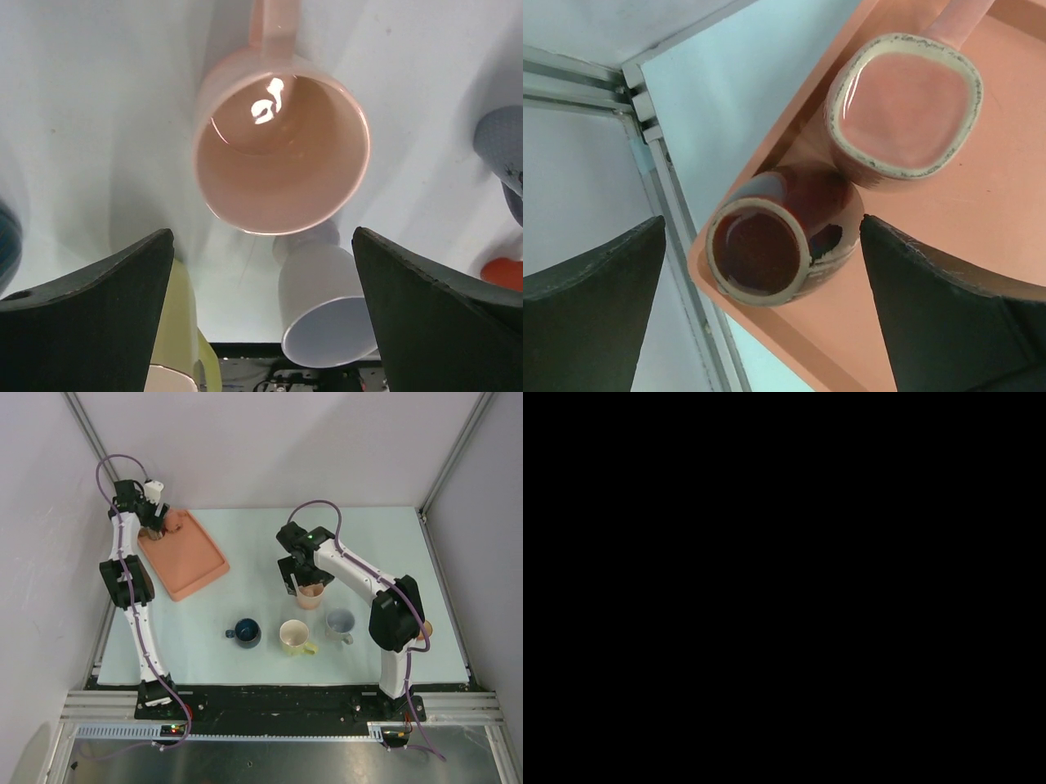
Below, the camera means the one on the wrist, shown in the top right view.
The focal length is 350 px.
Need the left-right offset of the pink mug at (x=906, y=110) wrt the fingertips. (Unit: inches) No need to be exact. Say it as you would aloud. Two inches right
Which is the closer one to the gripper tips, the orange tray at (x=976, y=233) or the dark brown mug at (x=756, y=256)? The dark brown mug
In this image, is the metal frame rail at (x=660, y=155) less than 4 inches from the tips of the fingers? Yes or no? No
